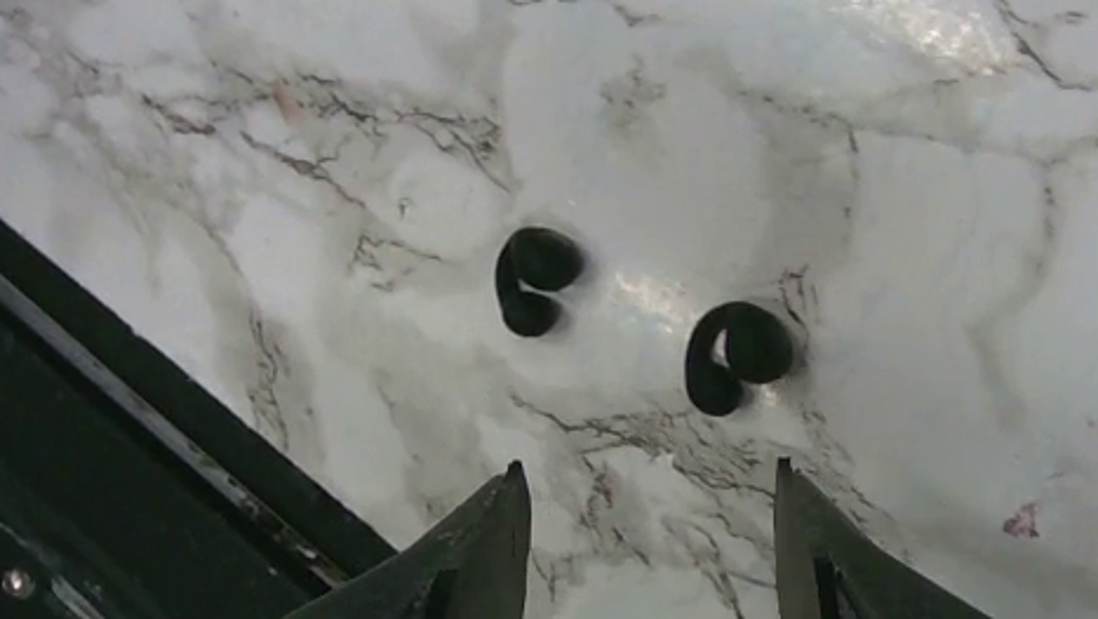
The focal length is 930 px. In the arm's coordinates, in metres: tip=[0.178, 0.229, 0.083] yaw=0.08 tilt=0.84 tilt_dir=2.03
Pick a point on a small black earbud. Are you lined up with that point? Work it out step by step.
Small black earbud: pixel (537, 257)
Going straight down, the gripper lands at: (778, 428)
Gap right in the image ≈ -0.056 m
Gap up in the image ≈ 0.041 m
Image right, in the arm's axes = (cos(yaw), sin(yaw)) = (cos(0.08), sin(0.08)) = (0.997, 0.080)
Image up, in the arm's axes = (-sin(yaw), cos(yaw)) = (-0.080, 0.997)
Move = gap right · image right + gap up · image up = -0.056 · (0.997, 0.080) + 0.041 · (-0.080, 0.997) = (-0.059, 0.036) m
Goal = tip + move = (0.178, 0.229) + (-0.059, 0.036) = (0.119, 0.265) m
Distance to move = √((-0.059)² + 0.036²) = 0.069 m
Lined up (within 0.02 m)? 0.069 ≥ 0.02, so no
